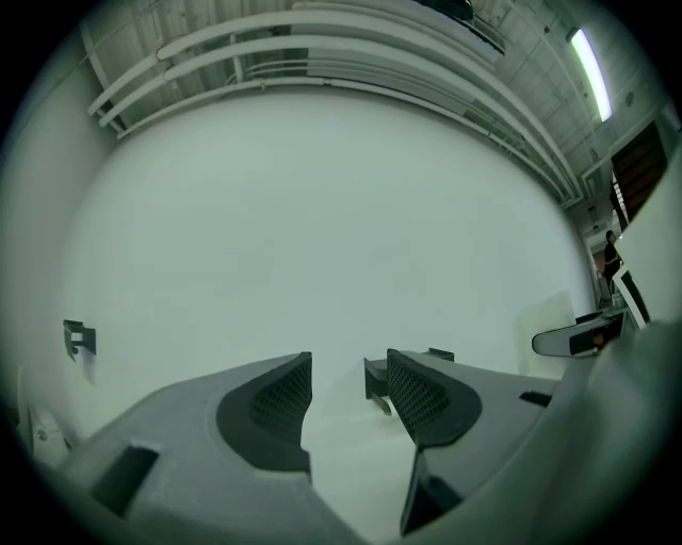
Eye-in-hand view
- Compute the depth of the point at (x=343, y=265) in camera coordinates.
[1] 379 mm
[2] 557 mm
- [1] 379 mm
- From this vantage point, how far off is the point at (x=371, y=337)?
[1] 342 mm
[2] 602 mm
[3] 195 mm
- [1] 342 mm
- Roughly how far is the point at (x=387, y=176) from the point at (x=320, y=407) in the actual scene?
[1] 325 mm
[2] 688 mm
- [2] 688 mm
